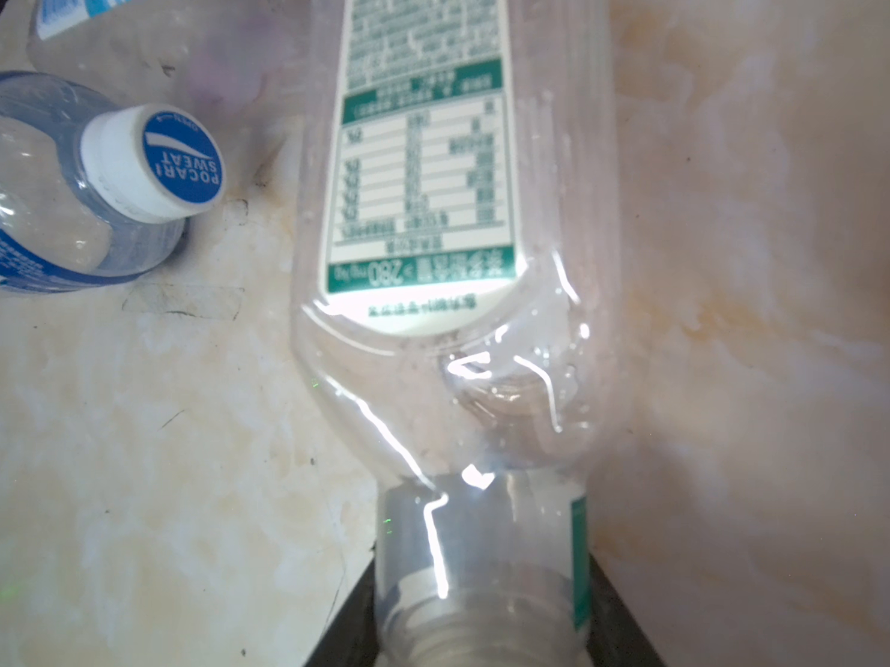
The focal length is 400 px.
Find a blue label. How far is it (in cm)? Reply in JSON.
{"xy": [184, 158], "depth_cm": 12.7}
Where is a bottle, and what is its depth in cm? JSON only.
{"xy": [63, 184], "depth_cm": 12.6}
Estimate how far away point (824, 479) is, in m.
0.086
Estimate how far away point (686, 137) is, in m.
0.106
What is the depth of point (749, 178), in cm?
10.0
